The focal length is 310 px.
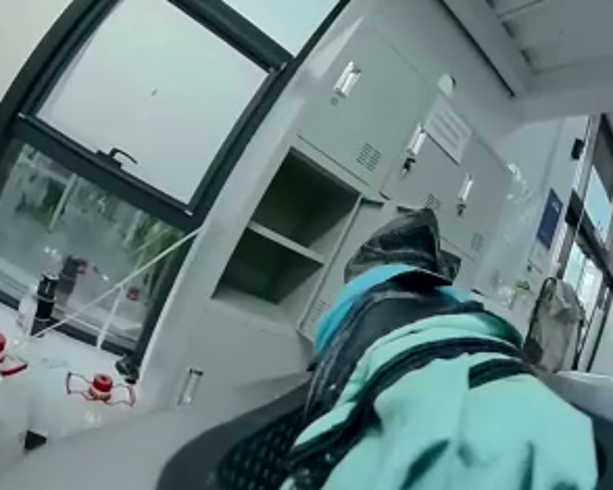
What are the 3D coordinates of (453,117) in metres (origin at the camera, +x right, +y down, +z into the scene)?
(0.499, -0.454, 0.964)

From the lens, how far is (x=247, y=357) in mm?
827

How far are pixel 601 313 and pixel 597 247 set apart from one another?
5.557ft

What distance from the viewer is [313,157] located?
0.818 m

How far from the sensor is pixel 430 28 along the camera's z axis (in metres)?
1.390

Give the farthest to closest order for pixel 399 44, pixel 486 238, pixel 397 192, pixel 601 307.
pixel 601 307, pixel 399 44, pixel 486 238, pixel 397 192

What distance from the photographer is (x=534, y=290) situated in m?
2.082

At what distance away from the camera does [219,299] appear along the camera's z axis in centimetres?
83.1

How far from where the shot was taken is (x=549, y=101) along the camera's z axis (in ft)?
4.837

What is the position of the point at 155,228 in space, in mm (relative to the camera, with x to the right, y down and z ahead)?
(-668, -66, 1403)

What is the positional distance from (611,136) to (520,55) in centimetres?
392.4

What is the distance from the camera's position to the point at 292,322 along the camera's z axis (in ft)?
3.085

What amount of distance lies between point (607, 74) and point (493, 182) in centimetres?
118.9

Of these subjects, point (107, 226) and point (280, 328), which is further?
point (107, 226)

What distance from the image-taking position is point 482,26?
136.8 centimetres

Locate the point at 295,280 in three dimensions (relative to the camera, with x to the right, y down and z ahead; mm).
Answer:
(-39, 116, 1057)

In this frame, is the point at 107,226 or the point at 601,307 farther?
the point at 601,307

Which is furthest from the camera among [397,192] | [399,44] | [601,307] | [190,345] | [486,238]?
[601,307]

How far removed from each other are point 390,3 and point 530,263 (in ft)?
6.772

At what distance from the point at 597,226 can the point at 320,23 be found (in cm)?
447.3

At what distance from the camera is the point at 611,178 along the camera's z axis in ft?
11.327

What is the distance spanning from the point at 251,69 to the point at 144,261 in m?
0.985

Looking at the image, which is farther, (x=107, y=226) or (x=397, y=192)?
(x=107, y=226)
